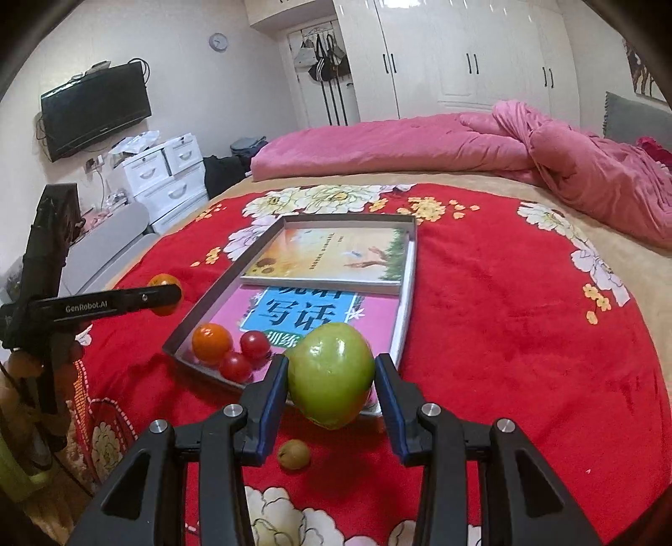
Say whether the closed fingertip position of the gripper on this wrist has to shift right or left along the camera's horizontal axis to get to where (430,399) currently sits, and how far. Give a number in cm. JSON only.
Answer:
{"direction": "right", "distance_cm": 7.1}

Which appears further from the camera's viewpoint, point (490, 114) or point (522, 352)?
point (490, 114)

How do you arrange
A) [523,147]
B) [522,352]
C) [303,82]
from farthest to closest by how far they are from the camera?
[303,82] > [523,147] > [522,352]

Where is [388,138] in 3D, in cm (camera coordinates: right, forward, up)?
(16.3, 65.5, 46.4)

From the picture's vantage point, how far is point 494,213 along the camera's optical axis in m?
0.346

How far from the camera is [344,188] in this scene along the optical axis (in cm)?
53.2

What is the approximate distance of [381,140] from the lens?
0.655 metres

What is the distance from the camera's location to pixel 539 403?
13.8 centimetres

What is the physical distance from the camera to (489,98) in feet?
5.031

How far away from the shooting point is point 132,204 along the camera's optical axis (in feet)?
3.120

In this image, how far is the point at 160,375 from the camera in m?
0.228

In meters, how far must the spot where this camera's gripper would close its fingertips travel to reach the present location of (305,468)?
0.093

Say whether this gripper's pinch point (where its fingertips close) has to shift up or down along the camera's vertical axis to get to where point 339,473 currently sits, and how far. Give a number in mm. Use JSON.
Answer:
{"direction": "down", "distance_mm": 86}

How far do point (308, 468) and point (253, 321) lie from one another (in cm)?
17.0

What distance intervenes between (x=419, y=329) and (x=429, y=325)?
1.1cm

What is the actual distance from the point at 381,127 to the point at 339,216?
601mm

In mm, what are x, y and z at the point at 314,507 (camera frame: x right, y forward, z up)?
(-12, 128, -142)

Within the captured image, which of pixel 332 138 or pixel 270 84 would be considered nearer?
pixel 332 138

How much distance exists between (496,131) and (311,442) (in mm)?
1071

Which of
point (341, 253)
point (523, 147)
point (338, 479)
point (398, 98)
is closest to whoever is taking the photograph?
point (338, 479)

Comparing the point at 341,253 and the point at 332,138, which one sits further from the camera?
the point at 332,138

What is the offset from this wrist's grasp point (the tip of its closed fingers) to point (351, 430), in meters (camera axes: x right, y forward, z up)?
(0.012, 0.041, -0.063)

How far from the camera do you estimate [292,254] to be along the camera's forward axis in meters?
0.354

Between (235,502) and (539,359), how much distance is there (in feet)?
0.796

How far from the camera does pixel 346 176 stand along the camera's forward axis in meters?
0.680

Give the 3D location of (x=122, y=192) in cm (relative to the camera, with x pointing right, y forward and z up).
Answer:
(-116.6, 98.0, 55.8)

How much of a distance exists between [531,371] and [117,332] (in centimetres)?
51.7
